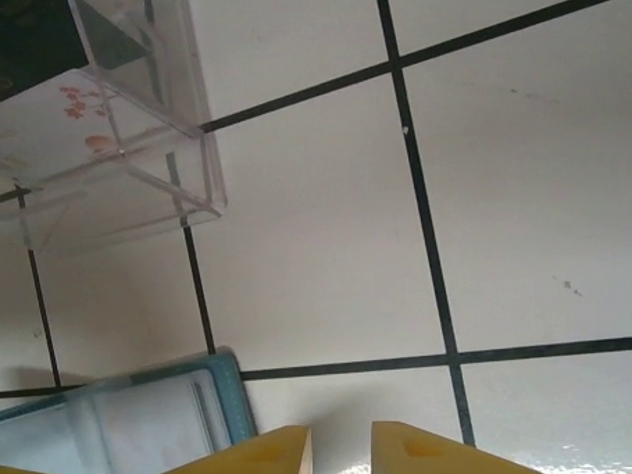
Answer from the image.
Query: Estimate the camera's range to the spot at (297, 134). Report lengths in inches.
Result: It's roughly 7.9 in from the lens.
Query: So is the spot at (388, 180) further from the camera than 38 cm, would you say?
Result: no
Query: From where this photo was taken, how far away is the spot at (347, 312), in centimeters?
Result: It's roughly 19.8 cm from the lens.
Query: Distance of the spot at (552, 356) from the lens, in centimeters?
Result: Around 16.8 cm.
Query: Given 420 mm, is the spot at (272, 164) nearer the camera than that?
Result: yes
